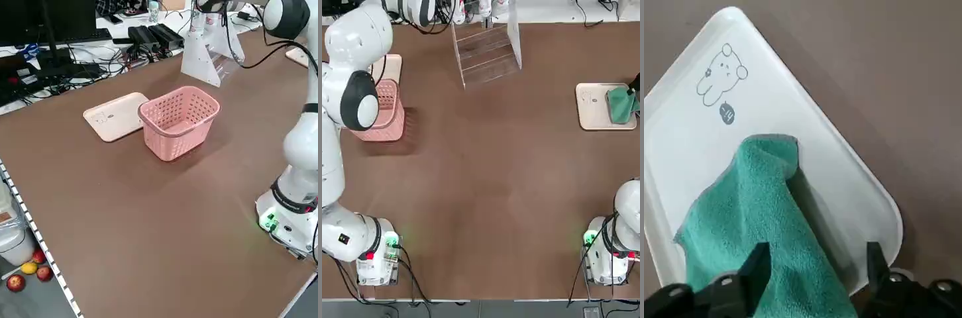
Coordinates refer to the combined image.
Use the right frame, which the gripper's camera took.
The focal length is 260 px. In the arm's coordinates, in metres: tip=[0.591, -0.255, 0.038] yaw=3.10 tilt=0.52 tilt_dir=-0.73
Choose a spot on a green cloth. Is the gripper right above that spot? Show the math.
Green cloth: at (764, 225)
Where the gripper would land: (821, 249)
Error right in the image ≈ -0.033 m
Error up in the image ≈ 0.015 m
Image right, in the arm's axes = (cos(yaw), sin(yaw)) = (cos(3.10), sin(3.10)) = (-0.999, 0.042)
Image up, in the arm's axes = (-sin(yaw), cos(yaw)) = (-0.042, -0.999)
Move = error right · image right + error up · image up = -0.033 · (-0.999, 0.042) + 0.015 · (-0.042, -0.999) = (0.032, -0.016) m
Goal = tip + move = (0.591, -0.255) + (0.032, -0.016) = (0.623, -0.271) m
Length of the move = √(0.032² + (-0.016)²) = 0.036 m
Lined up (within 0.02 m)? 0.036 ≥ 0.02, so no
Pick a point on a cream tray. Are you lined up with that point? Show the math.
Cream tray: at (688, 126)
Where the gripper would land: (821, 249)
Error right in the image ≈ -0.180 m
Error up in the image ≈ 0.116 m
Image right, in the arm's axes = (cos(yaw), sin(yaw)) = (cos(3.10), sin(3.10)) = (-0.999, 0.042)
Image up, in the arm's axes = (-sin(yaw), cos(yaw)) = (-0.042, -0.999)
Move = error right · image right + error up · image up = -0.180 · (-0.999, 0.042) + 0.116 · (-0.042, -0.999) = (0.175, -0.123) m
Goal = tip + move = (0.591, -0.255) + (0.175, -0.123) = (0.766, -0.378) m
Length of the move = √(0.175² + (-0.123)²) = 0.214 m
Lined up (within 0.02 m)? 0.214 ≥ 0.02, so no
